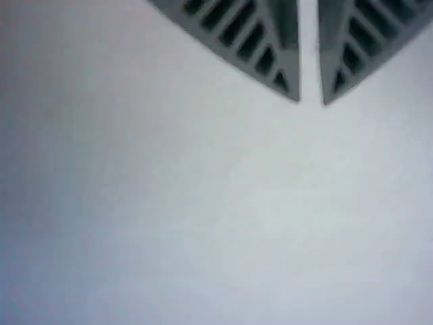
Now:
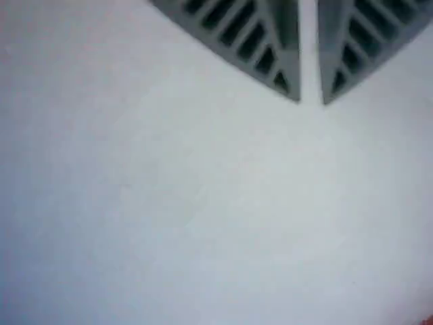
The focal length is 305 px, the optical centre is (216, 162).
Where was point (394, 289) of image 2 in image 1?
[334, 282]
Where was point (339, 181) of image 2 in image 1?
[290, 190]
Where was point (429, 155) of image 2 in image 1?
[364, 166]
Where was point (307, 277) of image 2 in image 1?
[262, 274]
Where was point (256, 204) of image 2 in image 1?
[217, 211]
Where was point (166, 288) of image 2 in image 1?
[136, 290]
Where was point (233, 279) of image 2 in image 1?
[197, 279]
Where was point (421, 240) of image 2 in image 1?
[357, 239]
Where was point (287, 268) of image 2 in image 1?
[244, 267]
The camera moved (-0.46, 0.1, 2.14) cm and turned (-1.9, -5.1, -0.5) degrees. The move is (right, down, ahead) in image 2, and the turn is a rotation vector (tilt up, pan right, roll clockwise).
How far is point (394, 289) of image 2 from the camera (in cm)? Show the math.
Match in image 1: (334, 282)
Lens distortion: small
With the camera's turn undone = (334, 282) rotated by (1.9, 5.1, 0.5) degrees = (364, 276)
Shift in x = 364 - 394 = -30 px
Pixels from centre = 364 - 216 = 148 px
Depth = (focal length · move right - pixels from centre · move ahead) / shift = (305 · (-0.46) - 148 · 2.14) / (-30) = (-140.3 - 316.72) / (-30) = -457.02 / (-30) = 15.2 cm
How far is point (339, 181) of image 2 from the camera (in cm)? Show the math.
Match in image 1: (290, 190)
Lens distortion: small
With the camera's turn undone = (290, 190) rotated by (1.9, 5.1, 0.5) degrees = (319, 181)
Shift in x = 319 - 339 = -20 px
Pixels from centre = 319 - 216 = 103 px
Depth = (focal length · move right - pixels from centre · move ahead) / shift = (305 · (-0.46) - 103 · 2.14) / (-20) = (-140.3 - 220.42) / (-20) = -360.72 / (-20) = 18.0 cm
